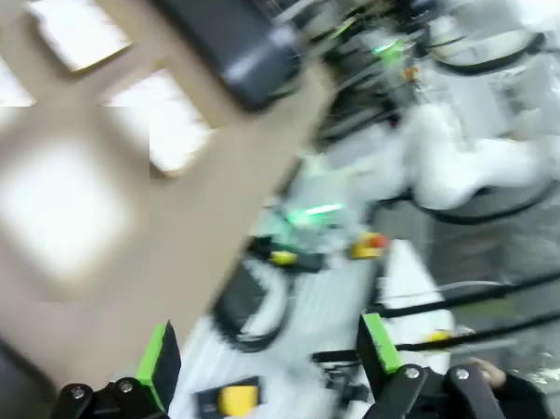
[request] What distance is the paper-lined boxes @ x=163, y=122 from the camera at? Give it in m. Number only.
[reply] 0.447
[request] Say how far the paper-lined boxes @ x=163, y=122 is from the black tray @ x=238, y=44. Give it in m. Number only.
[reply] 0.259
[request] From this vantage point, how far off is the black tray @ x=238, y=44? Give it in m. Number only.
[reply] 0.593
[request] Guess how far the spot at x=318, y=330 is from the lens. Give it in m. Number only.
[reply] 0.776
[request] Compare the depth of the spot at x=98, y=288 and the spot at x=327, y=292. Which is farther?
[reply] spot at x=327, y=292
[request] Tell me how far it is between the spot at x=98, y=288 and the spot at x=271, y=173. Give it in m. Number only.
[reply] 0.356
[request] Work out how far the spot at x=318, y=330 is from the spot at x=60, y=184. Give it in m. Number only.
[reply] 0.653
